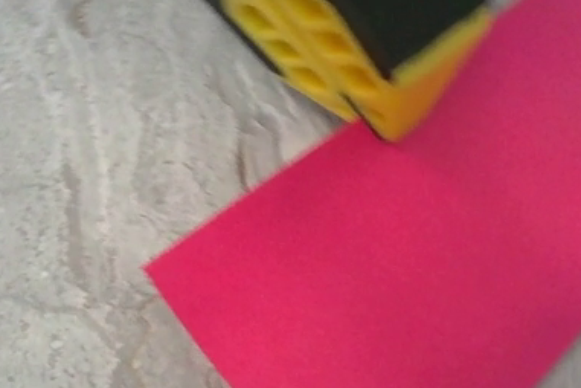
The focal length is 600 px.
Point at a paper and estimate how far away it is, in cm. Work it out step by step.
Pixel: (383, 300)
Edge pixels: (366, 128), (553, 364)
Apparent size = √((553 - 366)² + (364 - 128)²) = 301 px
Actual size ≈ 9.3 cm
Distance from the camera = focal length × actual size / apparent size = 600 × 9.3 / 301 = 18.5 cm
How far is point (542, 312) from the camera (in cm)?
18.2
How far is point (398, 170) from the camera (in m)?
0.190
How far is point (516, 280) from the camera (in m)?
0.184
